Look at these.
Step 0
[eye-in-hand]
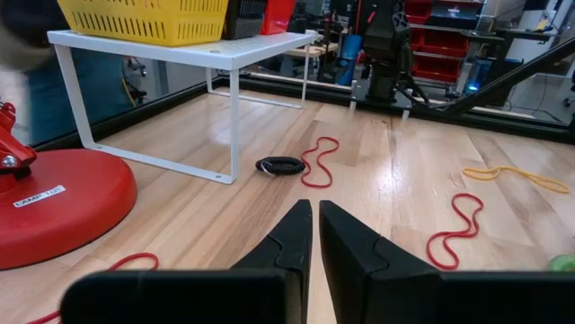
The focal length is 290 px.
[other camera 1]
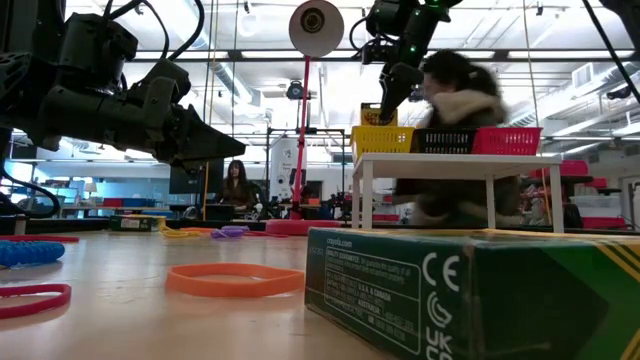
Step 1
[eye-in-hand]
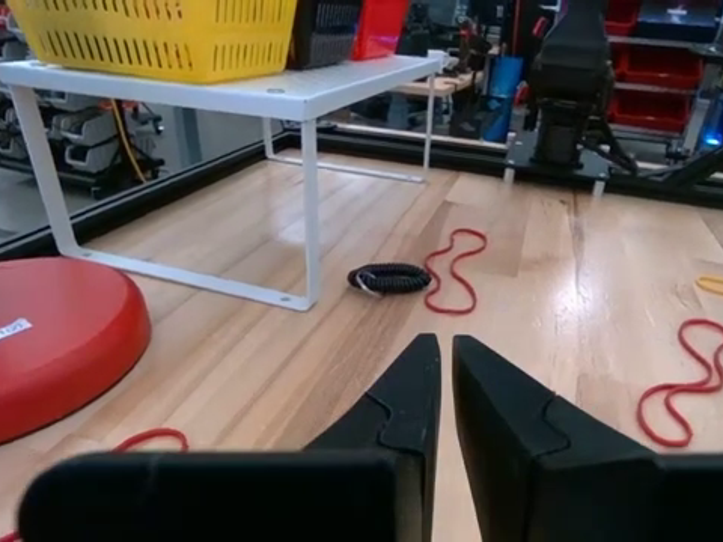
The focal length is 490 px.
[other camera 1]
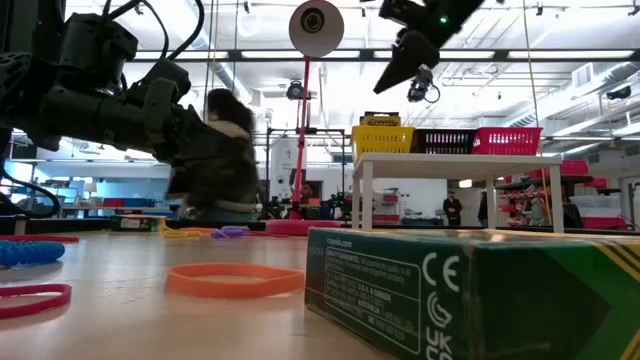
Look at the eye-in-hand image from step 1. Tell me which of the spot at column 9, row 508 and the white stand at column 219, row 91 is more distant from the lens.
The white stand at column 219, row 91
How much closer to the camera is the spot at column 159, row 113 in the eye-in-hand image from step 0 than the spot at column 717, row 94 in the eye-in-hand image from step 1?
2.565 m
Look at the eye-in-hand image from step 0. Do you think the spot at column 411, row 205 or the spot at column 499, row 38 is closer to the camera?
The spot at column 411, row 205
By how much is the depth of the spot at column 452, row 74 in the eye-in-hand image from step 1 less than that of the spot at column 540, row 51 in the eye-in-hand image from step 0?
0.883 m
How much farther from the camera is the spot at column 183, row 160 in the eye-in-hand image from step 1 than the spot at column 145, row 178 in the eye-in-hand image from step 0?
2.510 m
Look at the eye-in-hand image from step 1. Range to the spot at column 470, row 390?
0.084 m
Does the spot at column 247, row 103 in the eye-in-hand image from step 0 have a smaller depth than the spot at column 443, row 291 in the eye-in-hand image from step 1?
No
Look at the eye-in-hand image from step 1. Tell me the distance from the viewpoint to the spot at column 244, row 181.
0.567 m
